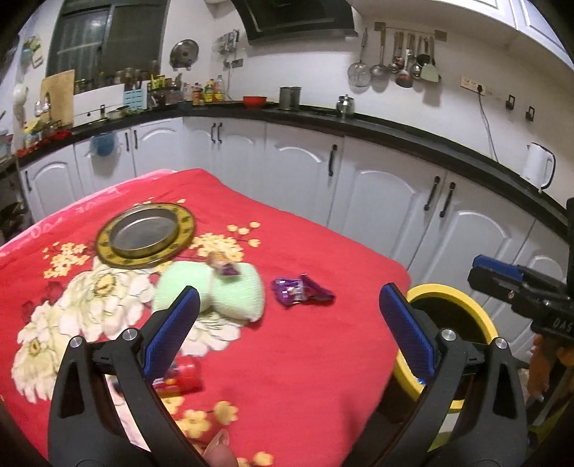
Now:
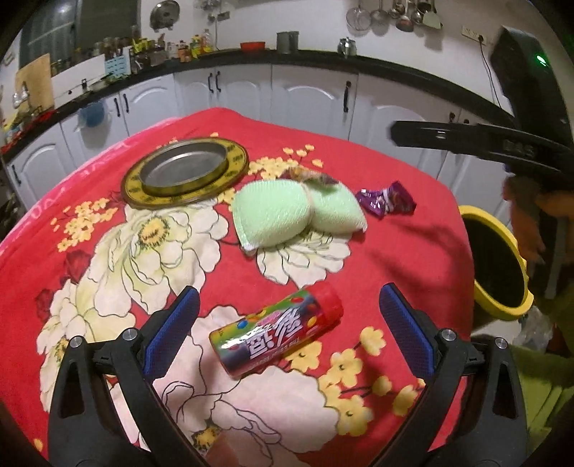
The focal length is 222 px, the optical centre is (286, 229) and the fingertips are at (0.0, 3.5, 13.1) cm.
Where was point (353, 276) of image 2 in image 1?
[229, 358]
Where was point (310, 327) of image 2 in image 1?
[169, 384]
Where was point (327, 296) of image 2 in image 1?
[188, 368]
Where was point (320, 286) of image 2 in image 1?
[186, 359]
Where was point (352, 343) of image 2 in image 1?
[206, 408]
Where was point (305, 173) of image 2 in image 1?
[215, 261]
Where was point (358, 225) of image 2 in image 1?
[246, 315]
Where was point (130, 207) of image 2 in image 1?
[97, 258]
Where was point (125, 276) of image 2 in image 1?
[79, 311]
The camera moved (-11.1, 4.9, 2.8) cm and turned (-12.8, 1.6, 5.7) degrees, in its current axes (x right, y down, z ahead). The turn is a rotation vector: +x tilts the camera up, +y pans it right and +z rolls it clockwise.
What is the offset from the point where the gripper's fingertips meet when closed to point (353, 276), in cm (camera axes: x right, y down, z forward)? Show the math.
In image 1: (229, 358)
Lens distortion: too large to triangulate
Depth by eye ≈ 18.9 cm
Right of the camera ≈ 5.9 cm
Down from the camera ≈ 4.2 cm
From the fingertips = (right, down, depth) − fingertips = (5.9, 4.2, 18.9) − (0.0, 3.5, 13.1) = (5.9, 0.7, 5.8) cm
Would closing now pinch that exact spot? no
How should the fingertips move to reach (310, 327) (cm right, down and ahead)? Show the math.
In image 1: (169, 384)
Lens distortion: too large to triangulate
Depth by eye ≈ 13.5 cm
Right of the camera ≈ 1.5 cm
Down from the camera ≈ 6.4 cm
From the fingertips = (right, down, depth) − fingertips = (1.5, 6.4, 13.5) − (0.0, 3.5, 13.1) = (1.5, 2.9, 0.4) cm
Would closing now pinch that exact spot? no
